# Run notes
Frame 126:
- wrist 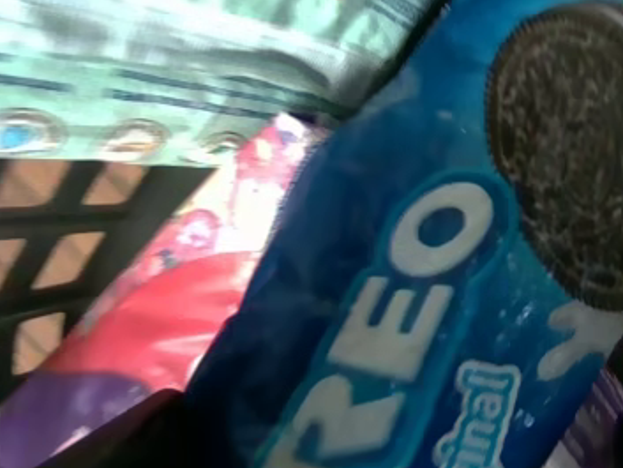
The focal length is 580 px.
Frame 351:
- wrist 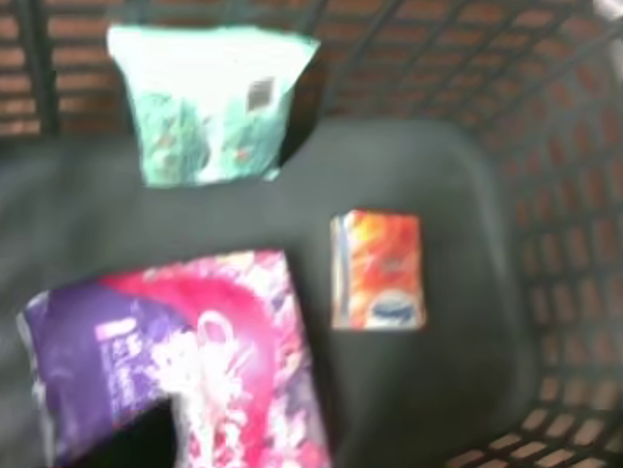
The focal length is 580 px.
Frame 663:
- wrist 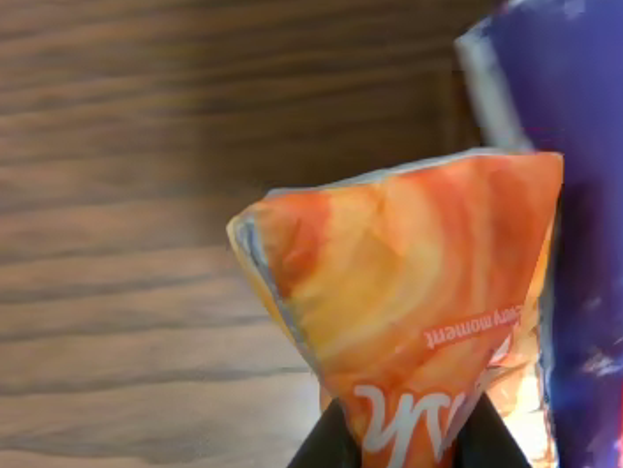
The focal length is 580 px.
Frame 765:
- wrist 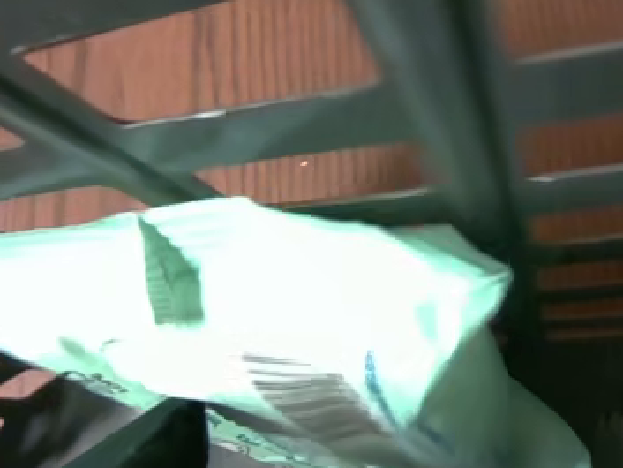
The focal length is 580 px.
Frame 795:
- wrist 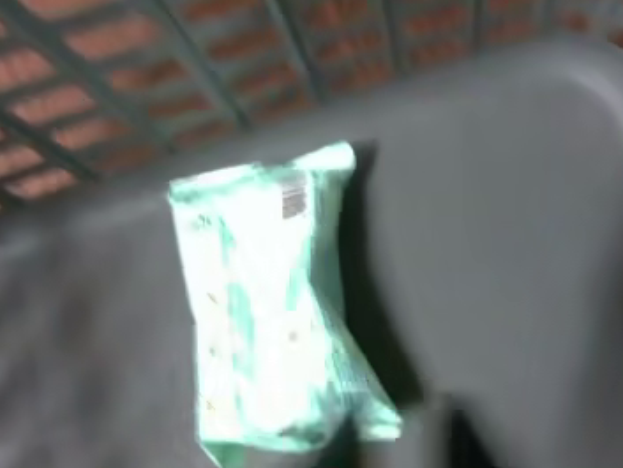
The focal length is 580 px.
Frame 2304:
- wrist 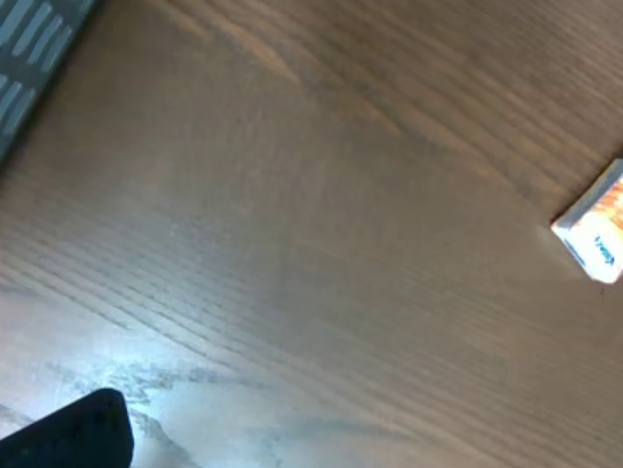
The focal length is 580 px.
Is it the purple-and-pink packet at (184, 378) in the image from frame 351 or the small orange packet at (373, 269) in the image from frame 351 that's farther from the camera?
small orange packet
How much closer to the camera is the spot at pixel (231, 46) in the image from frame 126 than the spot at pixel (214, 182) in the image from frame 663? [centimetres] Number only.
4.3
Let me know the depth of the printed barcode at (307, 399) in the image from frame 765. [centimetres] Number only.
6.7
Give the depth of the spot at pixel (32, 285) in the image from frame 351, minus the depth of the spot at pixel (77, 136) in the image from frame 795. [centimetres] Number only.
9.5
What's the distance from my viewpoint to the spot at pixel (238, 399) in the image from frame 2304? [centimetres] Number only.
37.5
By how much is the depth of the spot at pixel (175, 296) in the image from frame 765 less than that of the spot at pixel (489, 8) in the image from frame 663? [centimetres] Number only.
6.1
